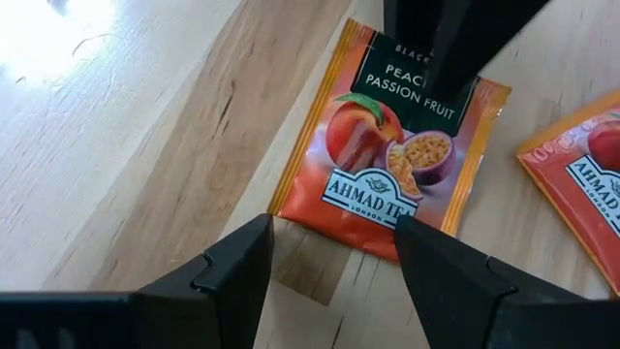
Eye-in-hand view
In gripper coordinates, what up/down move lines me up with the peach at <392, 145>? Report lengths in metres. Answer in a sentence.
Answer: The up/down offset of the peach at <392, 145> from the tool axis, in the gripper's own frame, is 0.029 m up.
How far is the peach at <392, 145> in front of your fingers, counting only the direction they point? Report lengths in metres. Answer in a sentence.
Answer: Counting only the direction the gripper points, the peach at <392, 145> is ahead of the jaw tips by 0.009 m.
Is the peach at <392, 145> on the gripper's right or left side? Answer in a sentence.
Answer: Relative to the gripper, the peach at <392, 145> is on the right.
